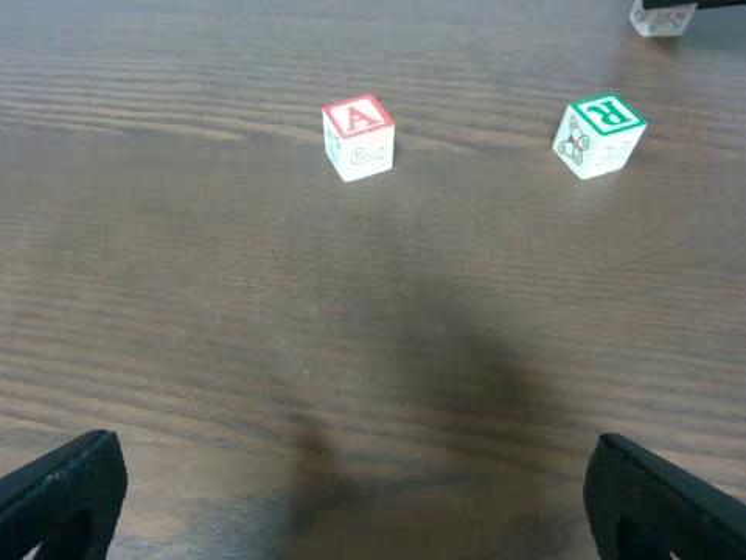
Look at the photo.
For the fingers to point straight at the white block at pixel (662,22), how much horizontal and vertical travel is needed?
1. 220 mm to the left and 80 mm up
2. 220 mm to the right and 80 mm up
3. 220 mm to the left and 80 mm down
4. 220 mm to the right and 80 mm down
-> 2.
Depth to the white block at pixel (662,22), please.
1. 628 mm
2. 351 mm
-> 2.
